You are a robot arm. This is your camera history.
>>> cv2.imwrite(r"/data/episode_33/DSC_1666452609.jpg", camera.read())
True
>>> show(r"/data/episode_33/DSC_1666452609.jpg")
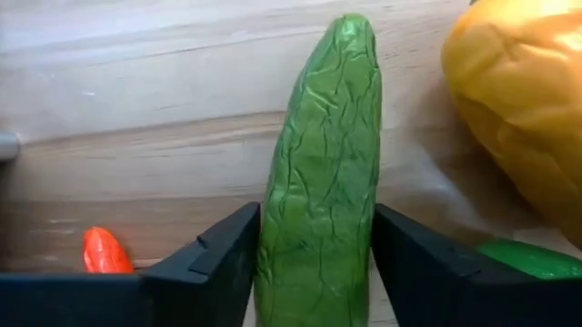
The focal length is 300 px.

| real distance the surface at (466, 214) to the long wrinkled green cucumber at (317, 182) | 6.9 centimetres. |
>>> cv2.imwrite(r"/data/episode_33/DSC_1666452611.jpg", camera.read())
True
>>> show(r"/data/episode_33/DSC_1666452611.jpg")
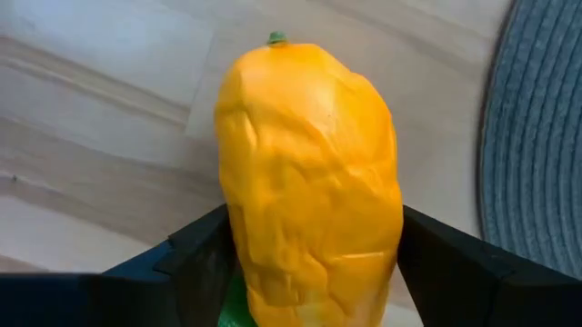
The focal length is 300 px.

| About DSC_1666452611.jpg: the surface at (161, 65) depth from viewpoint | 11.6 centimetres. |
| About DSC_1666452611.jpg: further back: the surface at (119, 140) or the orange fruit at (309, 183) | The surface at (119, 140). |
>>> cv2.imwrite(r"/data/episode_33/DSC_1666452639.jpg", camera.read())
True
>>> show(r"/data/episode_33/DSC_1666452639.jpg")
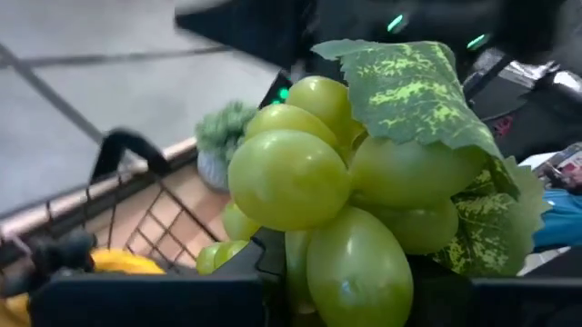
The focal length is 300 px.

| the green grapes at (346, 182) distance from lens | 6.8 centimetres. |
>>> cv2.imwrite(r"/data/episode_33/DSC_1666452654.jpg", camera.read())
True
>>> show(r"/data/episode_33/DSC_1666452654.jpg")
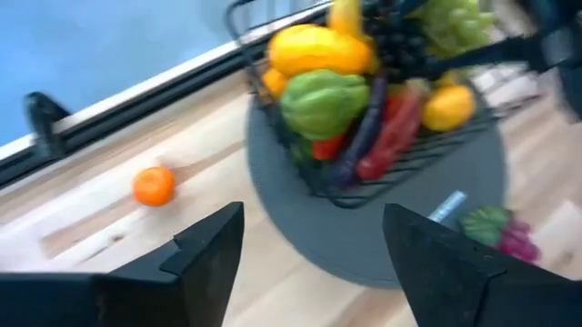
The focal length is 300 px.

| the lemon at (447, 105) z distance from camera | 33.8 centimetres. |
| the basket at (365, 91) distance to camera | 31.0 centimetres. |
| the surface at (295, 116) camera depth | 26.2 centimetres. |
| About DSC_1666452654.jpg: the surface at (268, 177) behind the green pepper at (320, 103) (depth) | 10.5 centimetres. |
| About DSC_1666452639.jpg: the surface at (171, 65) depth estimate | 243.9 centimetres. |
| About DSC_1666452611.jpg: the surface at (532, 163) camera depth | 12.8 centimetres. |
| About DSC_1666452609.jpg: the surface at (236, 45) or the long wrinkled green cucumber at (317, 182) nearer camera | The long wrinkled green cucumber at (317, 182). |
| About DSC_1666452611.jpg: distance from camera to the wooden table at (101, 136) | 12.4 centimetres. |
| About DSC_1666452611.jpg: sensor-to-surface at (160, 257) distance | 6.5 centimetres. |
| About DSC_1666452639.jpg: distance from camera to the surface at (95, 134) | 151.7 centimetres. |
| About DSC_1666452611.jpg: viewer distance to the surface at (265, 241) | 7.8 centimetres. |
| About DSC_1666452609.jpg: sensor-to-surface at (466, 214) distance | 11.5 centimetres. |
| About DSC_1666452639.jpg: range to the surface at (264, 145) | 6.5 centimetres. |
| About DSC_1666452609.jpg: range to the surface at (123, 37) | 11.8 centimetres. |
